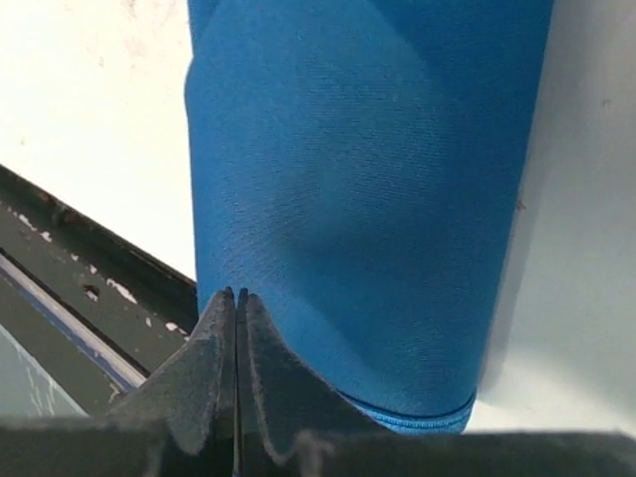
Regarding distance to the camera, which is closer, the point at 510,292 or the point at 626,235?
the point at 626,235

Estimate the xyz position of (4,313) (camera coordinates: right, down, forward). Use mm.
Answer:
(-225, 54, 407)

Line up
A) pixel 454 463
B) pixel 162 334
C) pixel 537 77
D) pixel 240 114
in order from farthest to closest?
1. pixel 162 334
2. pixel 240 114
3. pixel 537 77
4. pixel 454 463

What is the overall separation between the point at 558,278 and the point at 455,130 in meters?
0.041

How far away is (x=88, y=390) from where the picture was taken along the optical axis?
339mm

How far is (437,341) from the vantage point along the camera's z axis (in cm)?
13.9

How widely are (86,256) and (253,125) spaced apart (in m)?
0.186

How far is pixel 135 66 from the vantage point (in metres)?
0.205

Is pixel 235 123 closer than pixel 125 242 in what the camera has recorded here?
Yes

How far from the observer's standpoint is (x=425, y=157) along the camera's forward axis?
0.397 ft

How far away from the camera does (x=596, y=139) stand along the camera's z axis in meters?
0.117

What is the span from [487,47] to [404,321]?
0.200 feet

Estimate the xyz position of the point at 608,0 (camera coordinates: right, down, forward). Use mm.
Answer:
(49, -40, 108)

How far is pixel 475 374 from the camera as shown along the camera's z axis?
0.147 metres

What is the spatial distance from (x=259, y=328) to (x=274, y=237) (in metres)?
0.039

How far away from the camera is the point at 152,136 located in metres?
0.213

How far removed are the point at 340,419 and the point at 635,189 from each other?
0.243ft

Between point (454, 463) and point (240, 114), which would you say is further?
point (240, 114)

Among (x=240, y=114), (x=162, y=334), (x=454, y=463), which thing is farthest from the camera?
(x=162, y=334)

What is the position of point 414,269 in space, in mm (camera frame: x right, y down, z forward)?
(20, 7, 133)

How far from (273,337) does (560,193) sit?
0.209ft

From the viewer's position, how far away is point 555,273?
0.132 m

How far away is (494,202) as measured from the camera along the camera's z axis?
4.90 inches
